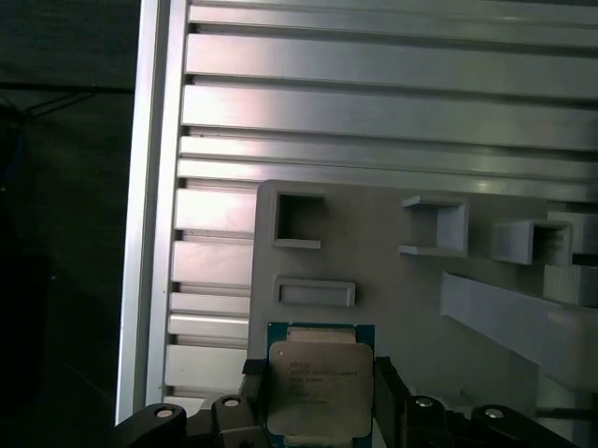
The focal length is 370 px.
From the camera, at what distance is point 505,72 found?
0.926 feet

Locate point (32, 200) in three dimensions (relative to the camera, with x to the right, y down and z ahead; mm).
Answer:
(-821, -86, 1137)

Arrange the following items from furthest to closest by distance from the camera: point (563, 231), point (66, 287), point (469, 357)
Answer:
1. point (66, 287)
2. point (469, 357)
3. point (563, 231)

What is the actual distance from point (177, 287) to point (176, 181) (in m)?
0.08

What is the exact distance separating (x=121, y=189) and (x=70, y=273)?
0.30 metres

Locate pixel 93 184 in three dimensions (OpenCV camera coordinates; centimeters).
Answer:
(-62.6, -13.4, 113.5)

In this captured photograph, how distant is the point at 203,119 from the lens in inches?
11.14

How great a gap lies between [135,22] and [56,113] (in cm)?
37.4

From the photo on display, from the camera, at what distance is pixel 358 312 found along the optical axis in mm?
274

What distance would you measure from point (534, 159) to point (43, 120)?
52.02 inches

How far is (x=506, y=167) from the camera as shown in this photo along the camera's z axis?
11.11 inches

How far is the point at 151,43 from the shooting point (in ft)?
0.93

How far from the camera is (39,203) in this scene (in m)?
1.14

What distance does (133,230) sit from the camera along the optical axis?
0.28 metres

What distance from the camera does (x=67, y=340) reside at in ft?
3.69

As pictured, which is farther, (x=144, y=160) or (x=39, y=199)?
(x=39, y=199)

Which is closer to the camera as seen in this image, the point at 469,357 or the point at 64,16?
the point at 469,357

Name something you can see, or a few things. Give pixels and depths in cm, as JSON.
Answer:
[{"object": "chip", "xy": [320, 386], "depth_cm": 15.0}]
